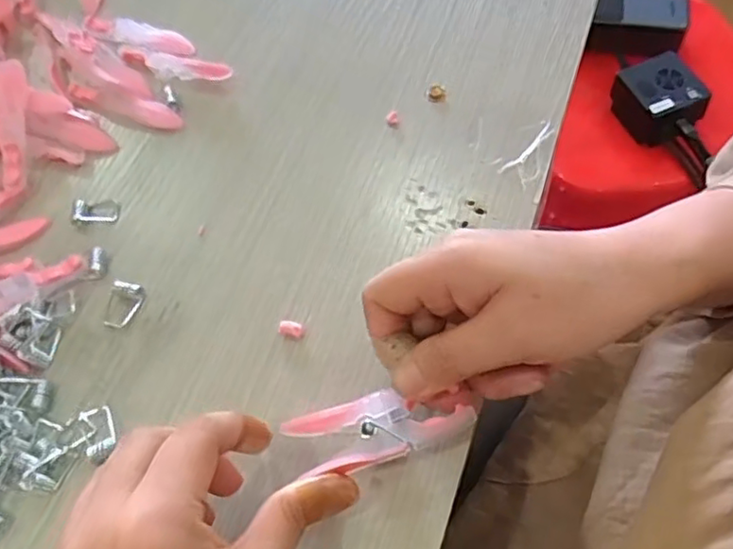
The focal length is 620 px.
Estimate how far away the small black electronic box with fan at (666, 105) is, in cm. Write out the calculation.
Edges: (619, 121), (696, 75)
Physical span ≈ 9.8 cm
Span in the image = sqrt((696 - 619)^2 + (121 - 75)^2) = 90 px
Depth = focal length * physical span / span in the image = 620 * 9.8 / 90 = 67.5 cm
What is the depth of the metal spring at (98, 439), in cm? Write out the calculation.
Edges: (96, 407), (96, 466)
Physical span ≈ 2.7 cm
Span in the image = 466 - 407 = 59 px
Depth = focal length * physical span / span in the image = 620 * 2.7 / 59 = 28.4 cm
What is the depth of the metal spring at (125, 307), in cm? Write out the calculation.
Edges: (130, 281), (118, 329)
Physical span ≈ 2.5 cm
Span in the image = sqrt((130 - 118)^2 + (329 - 281)^2) = 49 px
Depth = focal length * physical span / span in the image = 620 * 2.5 / 49 = 31.6 cm
